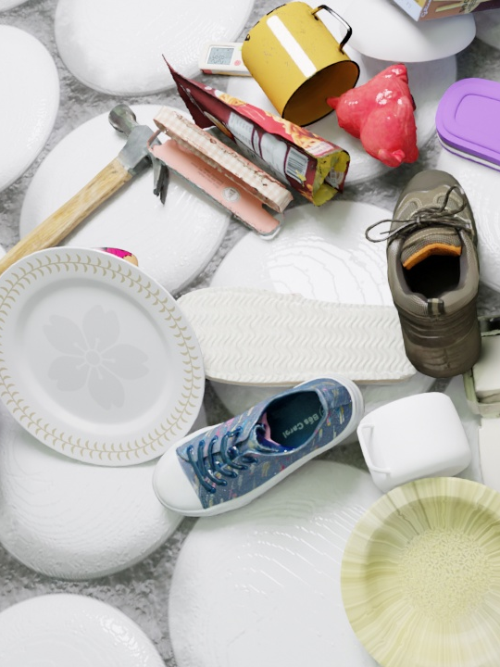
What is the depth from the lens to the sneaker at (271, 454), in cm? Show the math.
Opposite edges: (157, 497), (363, 405)
Actual size parallel to the image plane: about 21.6 cm
Apparent size = sqrt((363 - 157)^2 + (497 - 405)^2) = 226 px
Focal length: about 850 px
Distance = focal length * actual size / apparent size = 850 * 21.6 / 226 = 81.2 cm
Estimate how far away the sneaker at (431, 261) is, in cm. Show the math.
Opposite edges: (408, 182), (470, 369)
Actual size parallel to the image plane: about 18.6 cm
Apparent size = sqrt((470 - 408)^2 + (369 - 182)^2) = 197 px
Distance = focal length * actual size / apparent size = 850 * 18.6 / 197 = 80.3 cm
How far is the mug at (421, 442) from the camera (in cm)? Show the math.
Opposite edges: (363, 456), (463, 426)
Actual size parallel to the image plane: about 9.6 cm
Apparent size = sqrt((463 - 363)^2 + (456 - 426)^2) = 104 px
Distance = focal length * actual size / apparent size = 850 * 9.6 / 104 = 78.5 cm
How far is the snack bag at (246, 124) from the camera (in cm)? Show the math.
Opposite edges: (164, 63), (349, 159)
Actual size parallel to the image plane: about 22.3 cm
Apparent size = sqrt((349 - 164)^2 + (159 - 63)^2) = 208 px
Distance = focal length * actual size / apparent size = 850 * 22.3 / 208 = 91.1 cm
